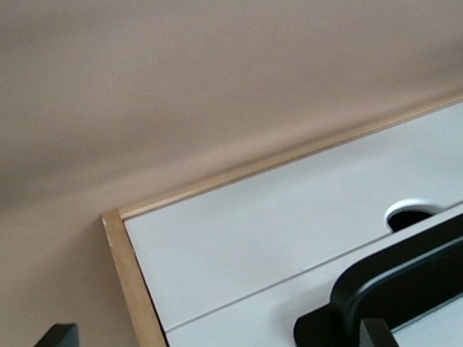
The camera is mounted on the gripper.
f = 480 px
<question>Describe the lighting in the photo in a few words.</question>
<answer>dim, with soft shadows</answer>
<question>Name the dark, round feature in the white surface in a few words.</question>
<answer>a round hole</answer>
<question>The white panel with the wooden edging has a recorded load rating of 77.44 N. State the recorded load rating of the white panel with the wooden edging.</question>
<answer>77.44 N</answer>
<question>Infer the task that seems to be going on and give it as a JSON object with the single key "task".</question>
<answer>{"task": "reaching toward the black handle-like part on the white panel"}</answer>
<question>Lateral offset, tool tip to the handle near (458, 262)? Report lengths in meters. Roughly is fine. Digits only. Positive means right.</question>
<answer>0.12</answer>
